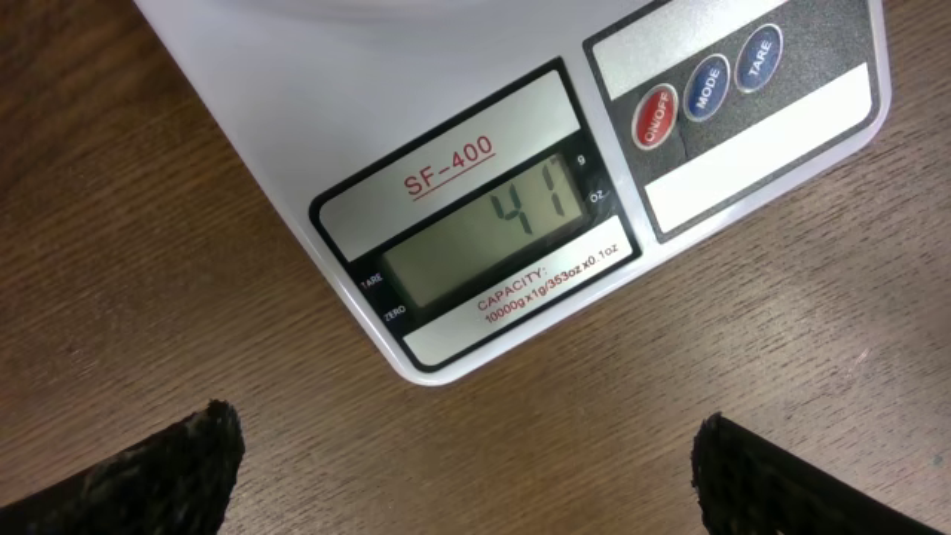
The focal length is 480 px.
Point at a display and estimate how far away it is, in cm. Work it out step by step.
Pixel: (529, 207)
Edge pixels: (399, 281), (572, 183)
Size in pixels = sqrt((572 - 399)^2 + (281 - 183)^2) = 199 px
Real size ≈ 5.0 cm
Depth = focal length * real size / size in pixels = 480 * 5.0 / 199 = 12.1 cm
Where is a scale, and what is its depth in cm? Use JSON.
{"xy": [500, 147], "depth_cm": 11.4}
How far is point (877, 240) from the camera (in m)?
0.16
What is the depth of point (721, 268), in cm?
15.2
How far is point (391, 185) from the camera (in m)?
0.11
